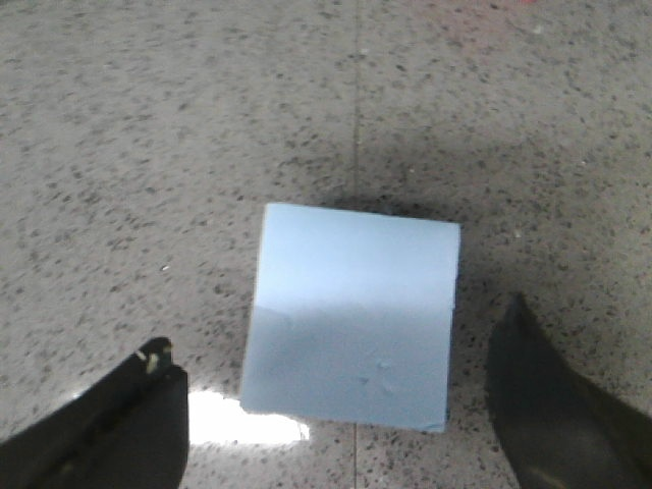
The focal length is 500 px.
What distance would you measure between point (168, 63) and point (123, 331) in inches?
4.59

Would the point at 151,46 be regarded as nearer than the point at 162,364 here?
No

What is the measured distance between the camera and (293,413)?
143 millimetres

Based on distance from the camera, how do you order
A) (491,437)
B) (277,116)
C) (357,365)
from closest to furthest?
(357,365), (491,437), (277,116)

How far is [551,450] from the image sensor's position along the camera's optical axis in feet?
0.283

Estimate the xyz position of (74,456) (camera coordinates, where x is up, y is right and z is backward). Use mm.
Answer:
(-31, -35, -71)

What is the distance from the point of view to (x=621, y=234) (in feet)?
0.683

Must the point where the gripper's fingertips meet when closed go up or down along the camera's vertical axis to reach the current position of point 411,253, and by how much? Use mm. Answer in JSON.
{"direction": "up", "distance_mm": 26}

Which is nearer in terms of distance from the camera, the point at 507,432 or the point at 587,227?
the point at 507,432

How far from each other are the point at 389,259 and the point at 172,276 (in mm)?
101

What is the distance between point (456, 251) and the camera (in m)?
0.150

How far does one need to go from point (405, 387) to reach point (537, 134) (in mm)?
131

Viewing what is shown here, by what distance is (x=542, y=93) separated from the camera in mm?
218

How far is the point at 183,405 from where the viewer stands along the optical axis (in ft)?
0.377

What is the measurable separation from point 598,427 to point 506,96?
6.81 inches

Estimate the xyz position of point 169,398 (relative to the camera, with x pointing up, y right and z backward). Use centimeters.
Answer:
(-3.5, -3.2, -10.6)

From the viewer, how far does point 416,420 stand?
0.142 metres

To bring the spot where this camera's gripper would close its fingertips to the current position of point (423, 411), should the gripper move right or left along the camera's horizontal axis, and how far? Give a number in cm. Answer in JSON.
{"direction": "right", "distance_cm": 2.5}

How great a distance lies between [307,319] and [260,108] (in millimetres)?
110

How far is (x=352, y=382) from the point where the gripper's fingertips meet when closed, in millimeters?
30

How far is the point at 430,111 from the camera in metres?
0.217

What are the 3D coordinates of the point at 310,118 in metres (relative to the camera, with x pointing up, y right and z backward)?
(0.049, -0.006, -0.218)

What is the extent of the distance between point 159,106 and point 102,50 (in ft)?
0.121

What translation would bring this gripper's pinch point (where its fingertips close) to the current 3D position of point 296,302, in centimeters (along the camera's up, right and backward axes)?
(1.2, -1.1, -3.0)

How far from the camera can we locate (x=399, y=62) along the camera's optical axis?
0.725 ft

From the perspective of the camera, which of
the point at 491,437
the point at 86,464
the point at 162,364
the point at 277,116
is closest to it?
the point at 86,464

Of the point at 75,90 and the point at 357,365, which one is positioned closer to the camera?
the point at 357,365
